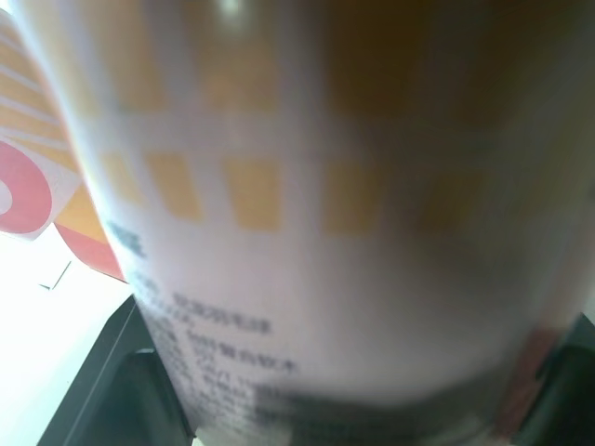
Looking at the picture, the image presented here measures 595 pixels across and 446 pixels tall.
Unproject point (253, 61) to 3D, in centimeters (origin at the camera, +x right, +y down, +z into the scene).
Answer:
(-0.5, -1.7, 3.9)

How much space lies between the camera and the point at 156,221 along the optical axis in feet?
0.168

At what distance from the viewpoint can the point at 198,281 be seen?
53 mm

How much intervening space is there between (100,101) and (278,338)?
0.132 feet

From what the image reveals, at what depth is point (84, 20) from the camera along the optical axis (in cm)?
4.1

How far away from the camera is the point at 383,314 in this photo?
5.1 centimetres

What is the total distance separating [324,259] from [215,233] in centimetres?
1.5

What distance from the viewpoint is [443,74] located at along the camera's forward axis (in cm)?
3.8

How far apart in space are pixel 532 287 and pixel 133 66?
6.1 centimetres

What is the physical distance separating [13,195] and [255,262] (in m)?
0.127

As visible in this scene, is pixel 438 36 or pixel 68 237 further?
pixel 68 237

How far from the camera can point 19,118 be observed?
0.121m

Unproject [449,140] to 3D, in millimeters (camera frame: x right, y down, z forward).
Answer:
(17, -9, 41)

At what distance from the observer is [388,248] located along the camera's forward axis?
4.7 centimetres

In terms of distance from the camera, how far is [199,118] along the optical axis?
0.140 feet

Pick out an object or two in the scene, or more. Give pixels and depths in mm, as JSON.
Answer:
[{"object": "tube", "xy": [307, 214], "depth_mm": 45}]

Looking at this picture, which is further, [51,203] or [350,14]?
[51,203]
